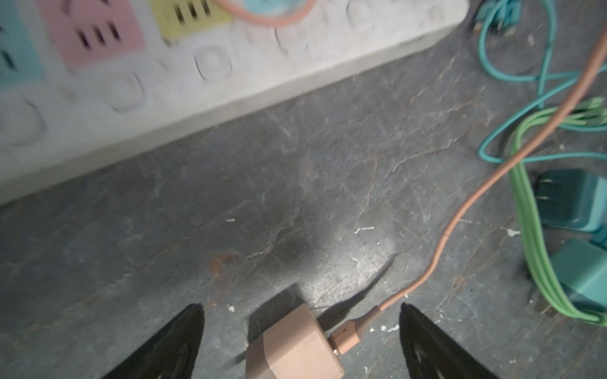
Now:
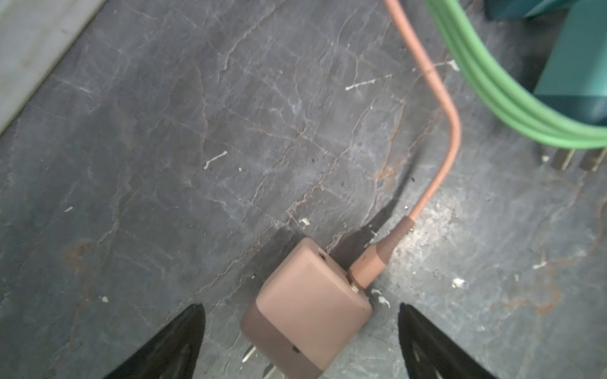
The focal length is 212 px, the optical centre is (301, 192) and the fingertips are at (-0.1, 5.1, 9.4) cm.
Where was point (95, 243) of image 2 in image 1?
[243, 258]
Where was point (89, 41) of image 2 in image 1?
[305, 99]
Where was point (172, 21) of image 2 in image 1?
[371, 121]
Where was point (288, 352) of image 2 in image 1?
out of view
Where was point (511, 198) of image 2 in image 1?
[511, 318]
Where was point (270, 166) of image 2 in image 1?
[398, 249]
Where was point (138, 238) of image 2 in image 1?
[283, 267]
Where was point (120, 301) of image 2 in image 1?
[245, 314]
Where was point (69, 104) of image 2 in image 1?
[268, 136]
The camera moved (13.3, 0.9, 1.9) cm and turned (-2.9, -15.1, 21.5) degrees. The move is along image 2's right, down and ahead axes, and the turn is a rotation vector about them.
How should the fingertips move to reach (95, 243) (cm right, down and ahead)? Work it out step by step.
Same point in image 1: (243, 258)
Lens distortion: small
Corrected for the turn = (243, 258) rotated by (2.9, 15.1, -21.5) degrees = (324, 251)
Disparity in x = 324 − 95 = 229 px
Pixels from centre = 324 − 301 = 23 px
Depth = (focal length × move right − pixels from centre × move ahead) / disparity = (212 × 13.3 − 23 × 1.9) / 229 = (2819.6 − 43.7) / 229 = 2775.9 / 229 = 12.1 cm
Right of the camera ≈ -11.8 cm
Down from the camera ≈ 2.7 cm
Offset = (right, down, depth) − fingertips = (-11.8, 2.7, 12.1) − (-0.1, 5.1, 9.4) = (-11.7, -2.4, 2.7) cm
Is that point where the fingertips would close? no
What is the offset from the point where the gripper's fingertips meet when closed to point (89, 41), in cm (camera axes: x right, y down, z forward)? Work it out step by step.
Same point in image 1: (305, 99)
Lens distortion: small
Corrected for the turn = (305, 99) rotated by (2.9, 15.1, -21.5) degrees = (323, 79)
Disparity in x = 323 − 89 = 234 px
Pixels from centre = 323 − 301 = 22 px
Depth = (focal length × move right − pixels from centre × move ahead) / disparity = (212 × 13.3 − 22 × 1.9) / 234 = (2819.6 − 41.8) / 234 = 2777.8 / 234 = 11.9 cm
Right of the camera ≈ -11.9 cm
Down from the camera ≈ -8.0 cm
Offset = (right, down, depth) − fingertips = (-11.9, -8.0, 11.9) − (-0.1, 5.1, 9.4) = (-11.8, -13.1, 2.5) cm
Is that point where the fingertips would close? no
